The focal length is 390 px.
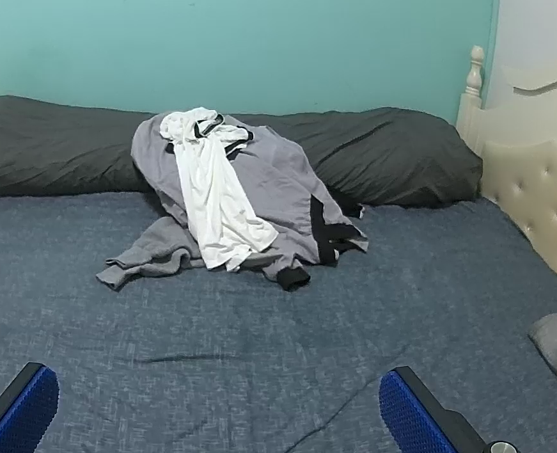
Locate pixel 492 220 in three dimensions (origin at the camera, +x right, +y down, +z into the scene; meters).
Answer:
(0.667, -0.027, 1.094)

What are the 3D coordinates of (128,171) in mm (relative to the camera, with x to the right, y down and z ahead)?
(-377, -143, 947)

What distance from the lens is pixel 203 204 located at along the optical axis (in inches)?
33.04

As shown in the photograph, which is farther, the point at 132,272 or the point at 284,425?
the point at 132,272

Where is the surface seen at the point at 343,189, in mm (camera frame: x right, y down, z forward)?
(179, -103, 1077)

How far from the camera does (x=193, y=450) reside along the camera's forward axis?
432 millimetres

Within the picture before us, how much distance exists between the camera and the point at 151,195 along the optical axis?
98.9 cm

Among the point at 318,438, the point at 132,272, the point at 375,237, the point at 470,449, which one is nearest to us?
the point at 470,449

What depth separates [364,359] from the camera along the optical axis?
616 millimetres

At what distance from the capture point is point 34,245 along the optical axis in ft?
2.41

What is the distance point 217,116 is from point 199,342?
0.65m

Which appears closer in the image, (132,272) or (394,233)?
(132,272)

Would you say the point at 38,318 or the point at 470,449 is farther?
the point at 38,318

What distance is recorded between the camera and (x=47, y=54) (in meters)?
0.98

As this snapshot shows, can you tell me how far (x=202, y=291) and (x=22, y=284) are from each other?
351mm

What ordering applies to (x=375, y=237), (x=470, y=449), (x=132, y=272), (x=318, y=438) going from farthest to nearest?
(x=375, y=237)
(x=132, y=272)
(x=318, y=438)
(x=470, y=449)

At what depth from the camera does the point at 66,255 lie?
729mm

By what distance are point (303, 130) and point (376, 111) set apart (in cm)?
28.3

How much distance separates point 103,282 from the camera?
0.68 meters

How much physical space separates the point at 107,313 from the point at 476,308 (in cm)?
74.2

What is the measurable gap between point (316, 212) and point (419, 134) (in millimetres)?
497

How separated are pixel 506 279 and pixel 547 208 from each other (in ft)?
0.93

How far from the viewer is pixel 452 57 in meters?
1.19
